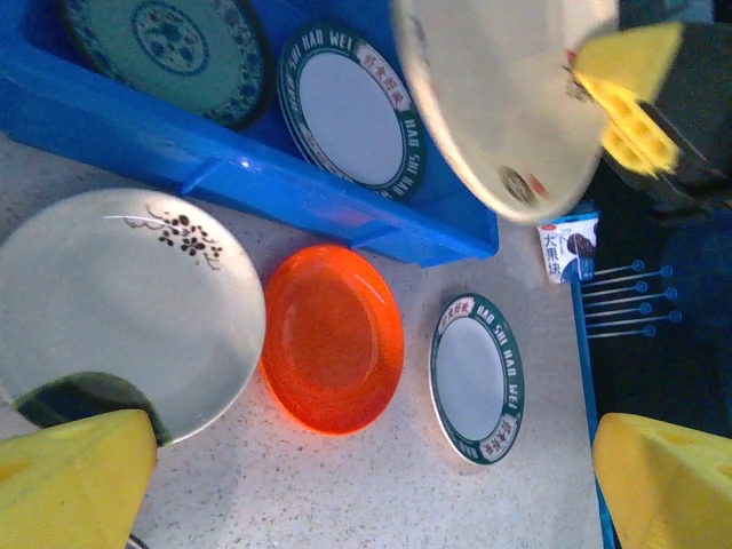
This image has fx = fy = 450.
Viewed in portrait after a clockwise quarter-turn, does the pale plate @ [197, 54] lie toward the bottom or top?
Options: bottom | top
top
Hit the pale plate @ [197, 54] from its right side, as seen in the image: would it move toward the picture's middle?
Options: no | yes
no
